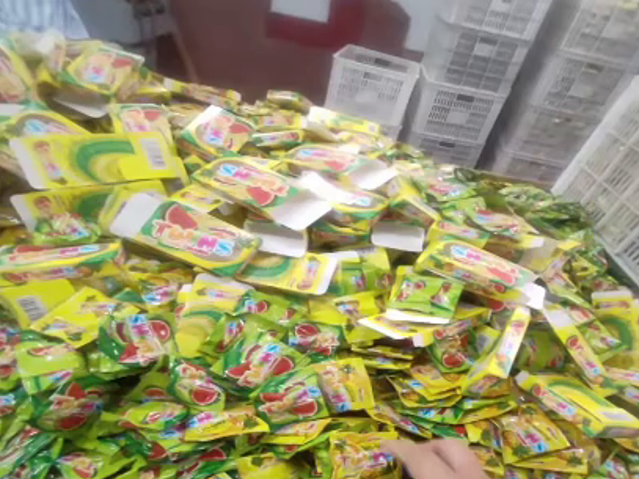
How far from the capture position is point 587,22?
7.857 feet

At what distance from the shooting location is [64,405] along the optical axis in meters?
0.350

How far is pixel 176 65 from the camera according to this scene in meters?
3.603

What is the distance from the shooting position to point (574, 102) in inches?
102.74

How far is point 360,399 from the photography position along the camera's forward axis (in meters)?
0.401

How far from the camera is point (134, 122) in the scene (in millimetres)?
634

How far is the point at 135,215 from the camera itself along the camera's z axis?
476 mm

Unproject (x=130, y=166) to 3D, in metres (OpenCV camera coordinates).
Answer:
(-0.169, -0.080, 0.524)

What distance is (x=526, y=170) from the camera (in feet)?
9.696

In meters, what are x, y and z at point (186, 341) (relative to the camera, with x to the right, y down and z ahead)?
(-0.113, 0.122, 0.431)

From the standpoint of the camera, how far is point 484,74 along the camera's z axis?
271.1 centimetres
